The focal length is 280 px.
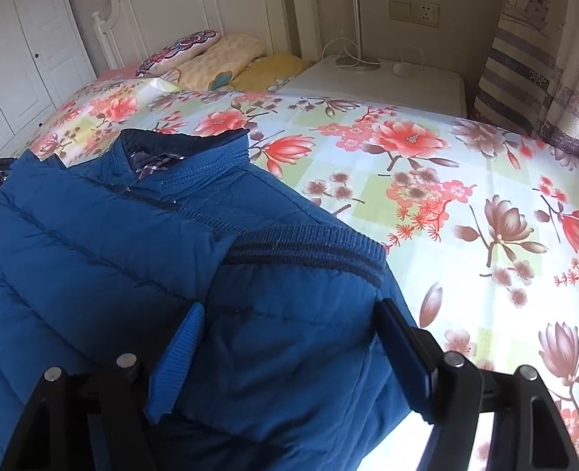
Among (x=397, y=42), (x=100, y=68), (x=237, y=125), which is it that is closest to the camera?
(x=237, y=125)

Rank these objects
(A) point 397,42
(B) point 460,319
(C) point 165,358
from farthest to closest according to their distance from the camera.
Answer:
(A) point 397,42, (B) point 460,319, (C) point 165,358

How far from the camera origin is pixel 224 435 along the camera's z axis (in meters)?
0.085

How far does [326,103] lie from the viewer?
13.80 inches

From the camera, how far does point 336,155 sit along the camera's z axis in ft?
0.907

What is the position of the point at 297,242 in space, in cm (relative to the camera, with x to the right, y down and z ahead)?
(0.3, 0.3, 12.2)

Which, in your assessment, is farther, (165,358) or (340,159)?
(340,159)

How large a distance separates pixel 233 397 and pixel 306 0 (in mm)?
1115

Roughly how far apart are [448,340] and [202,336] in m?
0.148

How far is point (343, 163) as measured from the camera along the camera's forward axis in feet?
0.881

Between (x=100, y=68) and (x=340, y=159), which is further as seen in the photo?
(x=100, y=68)

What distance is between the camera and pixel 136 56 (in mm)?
1261

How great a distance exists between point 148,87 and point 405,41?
83.7 cm

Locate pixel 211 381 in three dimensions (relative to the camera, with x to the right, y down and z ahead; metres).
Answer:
(-0.030, 0.057, 0.096)

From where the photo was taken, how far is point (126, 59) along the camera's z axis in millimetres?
1309

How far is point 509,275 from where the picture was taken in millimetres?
169

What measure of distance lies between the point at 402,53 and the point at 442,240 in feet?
3.030

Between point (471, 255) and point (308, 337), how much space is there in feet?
0.524

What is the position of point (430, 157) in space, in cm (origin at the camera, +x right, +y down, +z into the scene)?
(14.5, -8.0, 25.8)

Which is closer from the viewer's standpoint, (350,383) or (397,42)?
(350,383)

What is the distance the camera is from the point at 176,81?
0.801 meters

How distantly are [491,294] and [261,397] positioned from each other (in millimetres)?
175

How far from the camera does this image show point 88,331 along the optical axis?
0.112m
